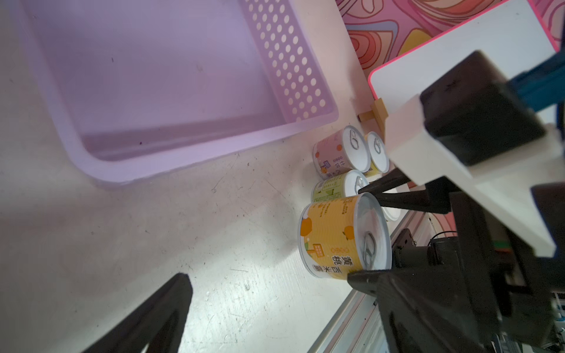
Of the two, point (126, 232) and point (120, 84), which one is farther back?
point (120, 84)

Of the two, point (356, 333) and point (332, 75), which one is farther back?
point (332, 75)

Of the two, point (363, 96) and point (365, 314), which one is farther back?
point (363, 96)

